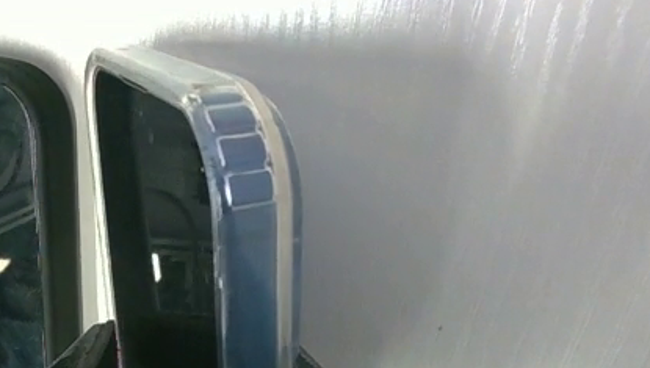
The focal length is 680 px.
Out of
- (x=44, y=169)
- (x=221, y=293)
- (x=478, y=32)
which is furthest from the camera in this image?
(x=44, y=169)

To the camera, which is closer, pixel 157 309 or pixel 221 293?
pixel 221 293

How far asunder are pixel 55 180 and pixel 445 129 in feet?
0.28

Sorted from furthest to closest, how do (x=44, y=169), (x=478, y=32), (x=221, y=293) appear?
(x=44, y=169) > (x=478, y=32) > (x=221, y=293)

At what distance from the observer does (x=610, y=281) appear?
120 millimetres

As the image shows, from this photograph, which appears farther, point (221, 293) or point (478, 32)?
point (478, 32)

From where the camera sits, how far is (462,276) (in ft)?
0.42

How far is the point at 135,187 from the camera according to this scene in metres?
0.13

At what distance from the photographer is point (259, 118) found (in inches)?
3.92

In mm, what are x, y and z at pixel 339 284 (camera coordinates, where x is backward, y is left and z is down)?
(-137, -2, 20)

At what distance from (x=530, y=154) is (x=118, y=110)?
7.4cm

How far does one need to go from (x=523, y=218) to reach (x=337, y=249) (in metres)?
0.03

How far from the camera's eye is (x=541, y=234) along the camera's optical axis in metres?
0.12

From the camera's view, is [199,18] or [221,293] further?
[199,18]

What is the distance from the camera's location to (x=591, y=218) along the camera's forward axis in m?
0.12

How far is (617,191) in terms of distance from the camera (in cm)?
11.6

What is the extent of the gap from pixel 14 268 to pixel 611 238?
129mm

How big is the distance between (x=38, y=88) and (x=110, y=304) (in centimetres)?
5.1

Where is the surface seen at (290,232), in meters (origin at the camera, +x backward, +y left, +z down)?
(-0.100, 0.005, 0.007)

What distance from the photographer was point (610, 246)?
0.12 metres

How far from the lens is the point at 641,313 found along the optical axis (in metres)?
0.12

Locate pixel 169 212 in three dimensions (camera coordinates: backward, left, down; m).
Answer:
(-0.123, 0.029, 0.005)

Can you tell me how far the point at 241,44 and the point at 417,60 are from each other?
32 millimetres
